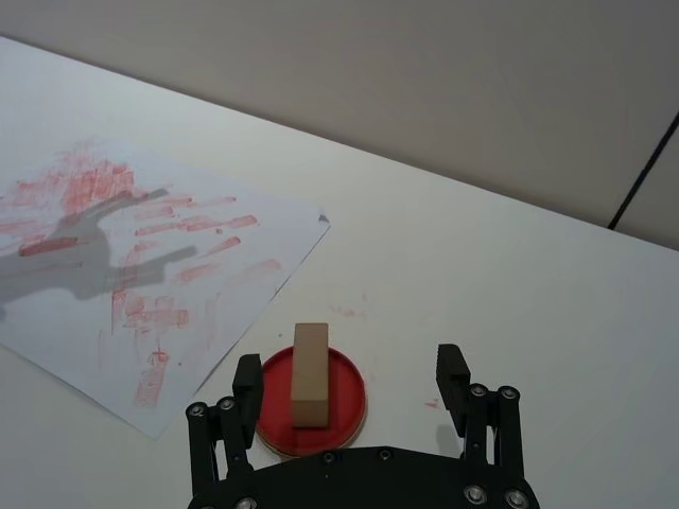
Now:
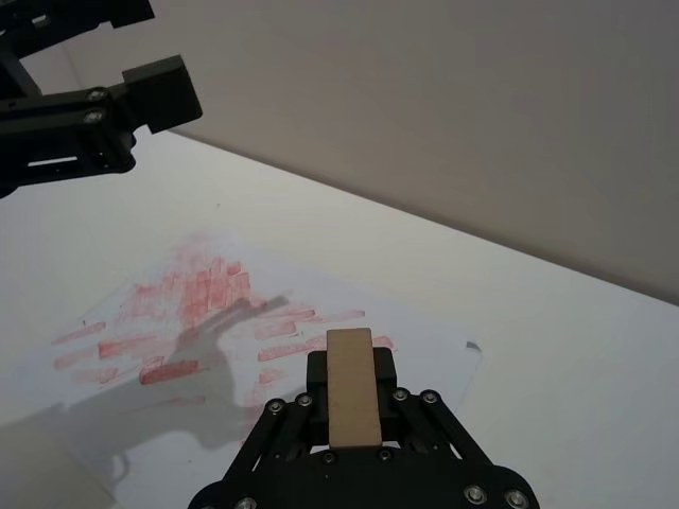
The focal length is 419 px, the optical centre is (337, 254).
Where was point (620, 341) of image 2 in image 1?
[440, 214]
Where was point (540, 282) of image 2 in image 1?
[388, 176]
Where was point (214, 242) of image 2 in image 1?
[102, 148]
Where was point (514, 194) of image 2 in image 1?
[368, 102]
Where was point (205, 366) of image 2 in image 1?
[84, 241]
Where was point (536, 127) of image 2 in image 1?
[378, 37]
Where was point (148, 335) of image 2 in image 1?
[29, 220]
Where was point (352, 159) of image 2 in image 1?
[237, 78]
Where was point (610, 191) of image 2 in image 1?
[436, 93]
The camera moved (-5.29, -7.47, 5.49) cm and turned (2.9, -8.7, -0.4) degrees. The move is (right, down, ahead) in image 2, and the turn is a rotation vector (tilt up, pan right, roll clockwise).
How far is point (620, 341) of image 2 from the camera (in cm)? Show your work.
Same point in image 1: (440, 214)
Lens distortion: small
With the camera's turn undone = (440, 214) rotated by (-2.9, 8.7, 0.4) degrees = (510, 235)
Parallax in x = 510 - 620 = -110 px
Pixels from centre = 510 - 337 = 173 px
Depth = (focal length * move right - pixels from centre * move ahead) / parallax = (419 * (-5.29) - 173 * 5.49) / (-110) = (-2216.51 - 949.77) / (-110) = -3166.28 / (-110) = 28.8 cm
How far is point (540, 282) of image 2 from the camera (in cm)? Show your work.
Same point in image 1: (388, 176)
Lens distortion: small
With the camera's turn undone = (388, 176) rotated by (-2.9, 8.7, 0.4) degrees = (454, 196)
Parallax in x = 454 - 540 = -86 px
Pixels from centre = 454 - 337 = 117 px
Depth = (focal length * move right - pixels from centre * move ahead) / parallax = (419 * (-5.29) - 117 * 5.49) / (-86) = (-2216.51 - 642.33) / (-86) = -2858.84 / (-86) = 33.2 cm
